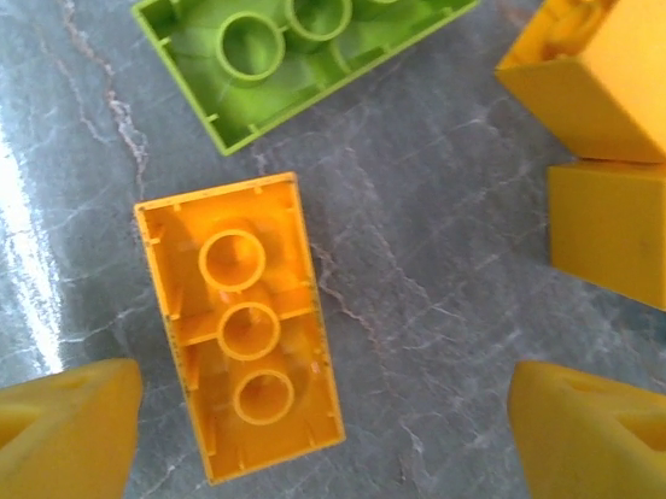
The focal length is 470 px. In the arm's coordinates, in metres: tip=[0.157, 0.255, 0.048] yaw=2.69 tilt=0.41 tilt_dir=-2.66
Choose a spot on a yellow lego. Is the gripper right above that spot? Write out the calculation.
Yellow lego: pixel (627, 221)
Spot straight below the gripper: (312, 353)
Gap right in the picture ≈ 0.077 m
Gap up in the picture ≈ 0.029 m
Picture right, in the arm's axes = (cos(yaw), sin(yaw)) = (cos(2.69), sin(2.69)) = (-0.900, 0.436)
Picture up, in the arm's axes = (-sin(yaw), cos(yaw)) = (-0.436, -0.900)
Move = gap right × picture right + gap up × picture up = 0.077 × (-0.900, 0.436) + 0.029 × (-0.436, -0.900) = (-0.082, 0.007) m
Target = tip + move = (0.157, 0.255) + (-0.082, 0.007) = (0.075, 0.262) m
Length of the move = √((-0.082)² + 0.007²) = 0.082 m
Lined up (within 0.02 m)? 0.082 ≥ 0.02, so no
